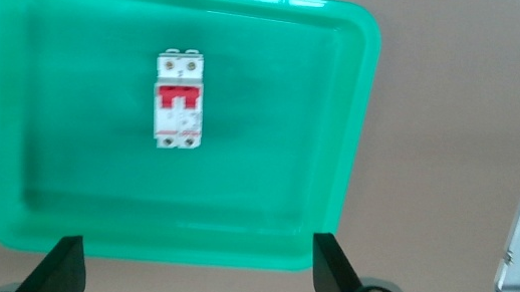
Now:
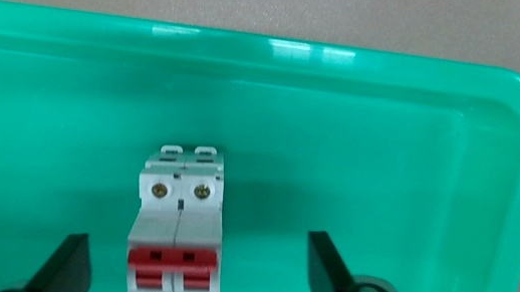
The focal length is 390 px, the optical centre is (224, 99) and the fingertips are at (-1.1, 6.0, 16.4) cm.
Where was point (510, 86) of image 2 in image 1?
[357, 13]
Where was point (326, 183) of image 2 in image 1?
[262, 71]
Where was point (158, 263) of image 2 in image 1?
[171, 93]
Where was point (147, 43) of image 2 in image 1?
out of view
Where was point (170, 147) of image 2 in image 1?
[171, 49]
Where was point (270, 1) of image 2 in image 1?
out of view
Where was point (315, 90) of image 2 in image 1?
[255, 17]
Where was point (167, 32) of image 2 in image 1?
out of view
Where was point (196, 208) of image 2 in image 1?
[188, 75]
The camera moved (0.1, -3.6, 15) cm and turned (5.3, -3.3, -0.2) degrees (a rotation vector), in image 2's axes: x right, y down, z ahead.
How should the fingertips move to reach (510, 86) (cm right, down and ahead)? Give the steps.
In image 1: (357, 13)
Lens distortion: small
With the camera's turn undone = (357, 13) rotated by (-5.3, 3.3, 0.2) degrees = (380, 49)
Shift in x = 380 - 510 = -130 px
Pixels from centre = 380 - 224 = 156 px
Depth = (focal length · move right - pixels from centre · move ahead) / shift = (390 · 0.1 - 156 · 15) / (-130) = (39 - 2340) / (-130) = -2301 / (-130) = 17.7 cm
Right of the camera ≈ 13.2 cm
Down from the camera ≈ -0.6 cm
Offset = (right, down, depth) - fingertips = (13.2, -0.6, 17.7) - (-1.1, 6.0, 16.4) = (14.3, -6.6, 1.3) cm
Between the fingers? no
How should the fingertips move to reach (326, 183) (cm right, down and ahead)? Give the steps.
In image 1: (262, 71)
Lens distortion: small
With the camera's turn undone = (262, 71) rotated by (-5.3, 3.3, 0.2) degrees = (285, 107)
Shift in y = 107 - 183 = -76 px
Pixels from centre = 107 - 99 = 8 px
Depth = (focal length · move down - pixels from centre · move ahead) / shift = (390 · (-3.6) - 8 · 15) / (-76) = (-1404 - 120) / (-76) = -1524 / (-76) = 20.1 cm
Right of the camera = (x - centre x) · depth / focal length = (326 - 224) · 20.1 / 390 = 5.3 cm
Down from the camera = (y - centre y) · depth / focal length = (183 - 99) · 20.1 / 390 = 4.3 cm
Offset = (right, down, depth) - fingertips = (5.3, 4.3, 20.1) - (-1.1, 6.0, 16.4) = (6.4, -1.7, 3.7) cm
Between the fingers? no
